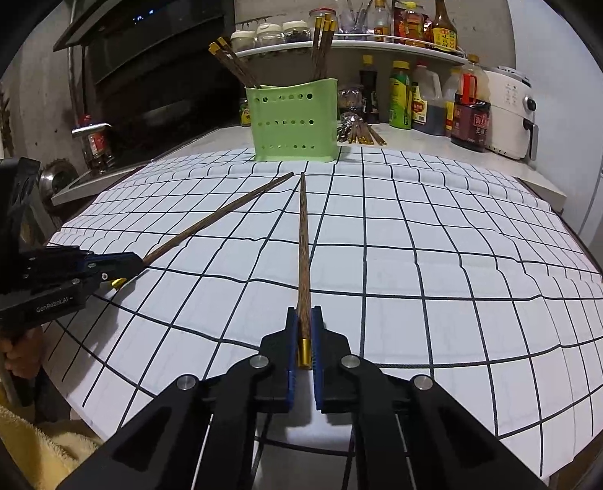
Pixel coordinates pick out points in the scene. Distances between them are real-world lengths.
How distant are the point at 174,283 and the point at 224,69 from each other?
0.890m

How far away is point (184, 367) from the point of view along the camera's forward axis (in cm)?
10.7

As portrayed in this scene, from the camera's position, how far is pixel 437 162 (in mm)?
366

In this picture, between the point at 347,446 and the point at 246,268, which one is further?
the point at 246,268

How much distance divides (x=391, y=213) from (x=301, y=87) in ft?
0.741

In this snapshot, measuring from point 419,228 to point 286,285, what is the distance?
0.430ft

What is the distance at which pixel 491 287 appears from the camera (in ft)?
0.430

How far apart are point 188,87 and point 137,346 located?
3.317 ft

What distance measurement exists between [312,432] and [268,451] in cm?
2.2

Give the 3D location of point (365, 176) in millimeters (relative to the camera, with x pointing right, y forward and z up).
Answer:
(83, 292, 89)

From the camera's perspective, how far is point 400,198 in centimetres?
24.5

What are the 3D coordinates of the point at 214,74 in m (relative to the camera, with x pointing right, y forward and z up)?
(-0.333, 0.691, 0.663)

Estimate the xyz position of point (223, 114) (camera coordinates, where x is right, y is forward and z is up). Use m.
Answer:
(-0.310, 0.799, 0.520)

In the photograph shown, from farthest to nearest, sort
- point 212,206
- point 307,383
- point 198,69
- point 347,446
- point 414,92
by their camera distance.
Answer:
point 198,69 → point 414,92 → point 212,206 → point 307,383 → point 347,446

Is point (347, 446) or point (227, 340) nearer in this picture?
point (347, 446)

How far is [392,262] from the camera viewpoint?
6.39 inches

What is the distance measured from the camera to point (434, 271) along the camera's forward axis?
0.495ft

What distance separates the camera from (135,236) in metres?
0.220

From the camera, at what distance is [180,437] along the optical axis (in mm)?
40

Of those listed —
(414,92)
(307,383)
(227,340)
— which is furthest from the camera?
(414,92)

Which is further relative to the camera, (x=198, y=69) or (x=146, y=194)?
(x=198, y=69)

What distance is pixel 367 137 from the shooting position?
1.618ft

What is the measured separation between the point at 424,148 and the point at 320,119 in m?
0.287
